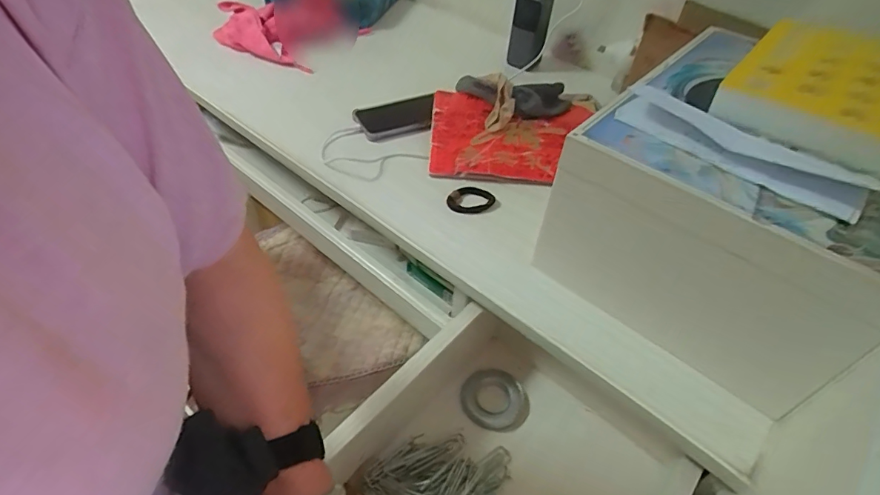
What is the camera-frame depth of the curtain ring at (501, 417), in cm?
61.9
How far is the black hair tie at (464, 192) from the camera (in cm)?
65.7
